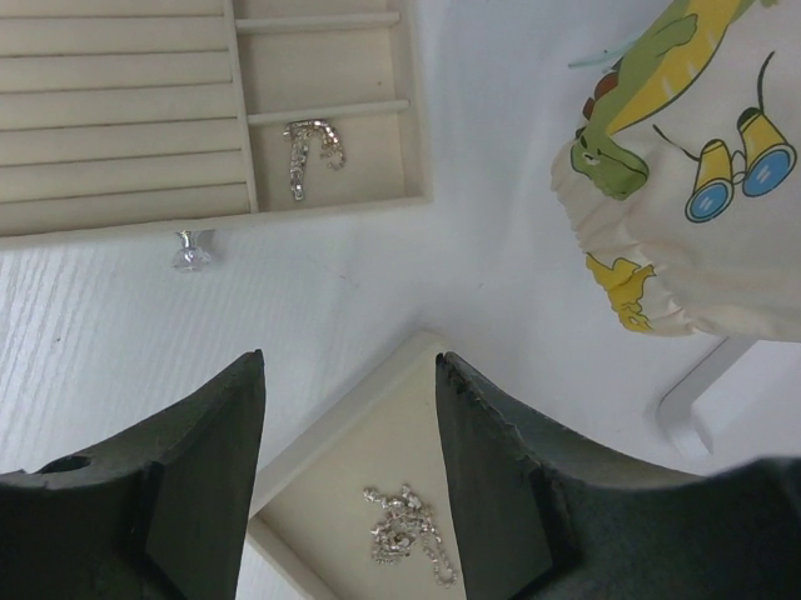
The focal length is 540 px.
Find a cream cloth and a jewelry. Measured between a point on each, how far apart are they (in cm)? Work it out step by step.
Cream cloth: at (730, 224), depth ≈ 13.5 cm
Jewelry: at (409, 525), depth ≈ 29.2 cm
Gap across the image ≈ 15.5 cm
Depth gap = 29.2 - 13.5 = 15.7 cm
Total distance = sqrt(gap across the image^2 + depth gap^2) = sqrt(15.5^2 + 15.7^2) = 22.1 cm
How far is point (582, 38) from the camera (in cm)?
29.9
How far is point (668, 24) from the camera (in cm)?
14.2
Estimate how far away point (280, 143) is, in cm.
26.1
